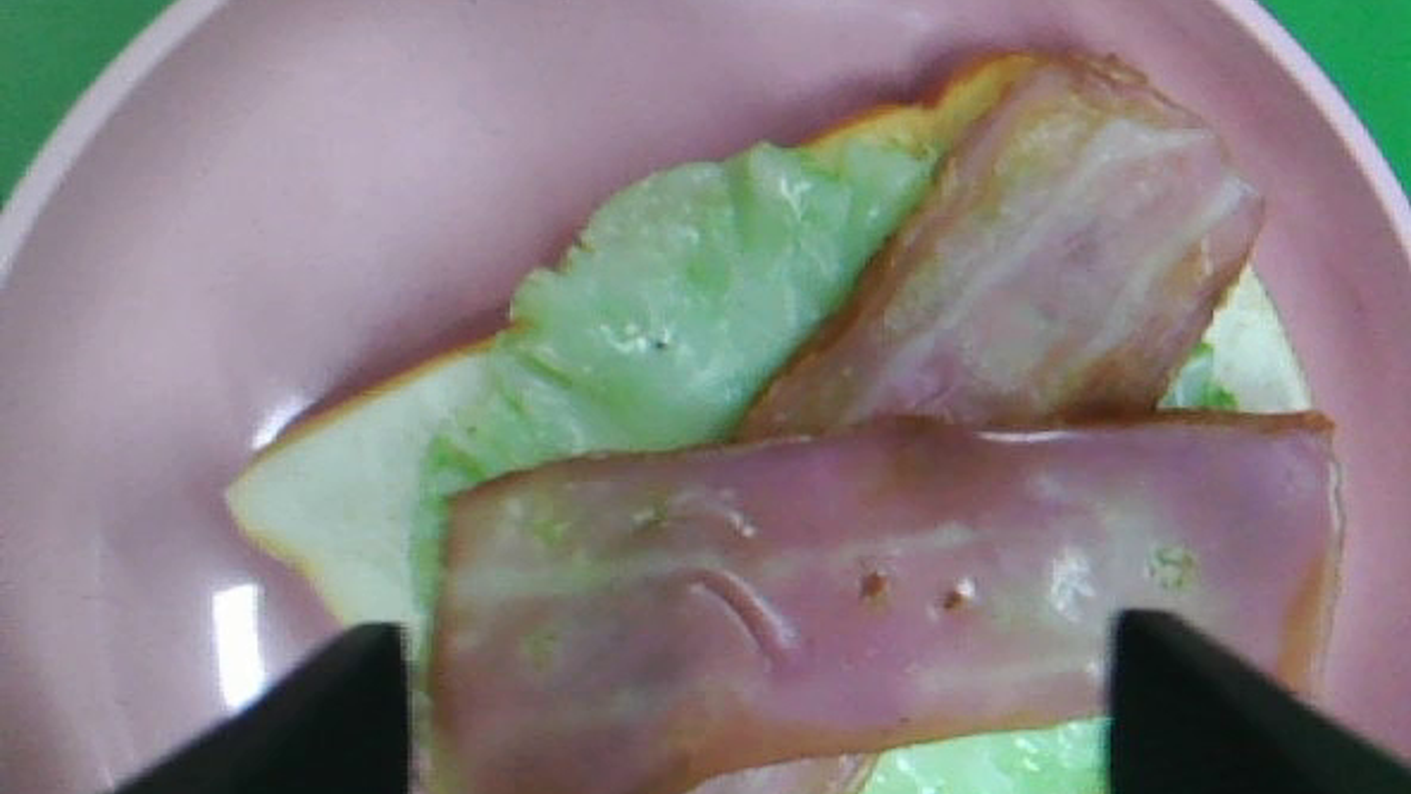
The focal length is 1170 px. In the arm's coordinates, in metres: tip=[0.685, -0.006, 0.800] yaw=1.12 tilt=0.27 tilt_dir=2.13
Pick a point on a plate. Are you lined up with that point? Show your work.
Plate: pixel (303, 191)
Going straight down, the gripper lands at: (721, 615)
Error right in the picture ~ -0.054 m
Error up in the picture ~ 0.050 m
Picture right, in the arm's axes = (cos(yaw), sin(yaw)) = (cos(1.12), sin(1.12)) = (0.436, 0.900)
Picture up, in the arm's axes = (-sin(yaw), cos(yaw)) = (-0.900, 0.436)
Move = error right * picture right + error up * picture up = -0.054 * (0.436, 0.900) + 0.050 * (-0.900, 0.436) = (-0.069, -0.027) m
Target = tip + move = (0.685, -0.006) + (-0.069, -0.027) = (0.616, -0.033) m
Distance to move = sqrt((-0.069)**2 + (-0.027)**2) = 0.074 m
Lined up (within 0.02 m)? 0.074 >= 0.02, so no
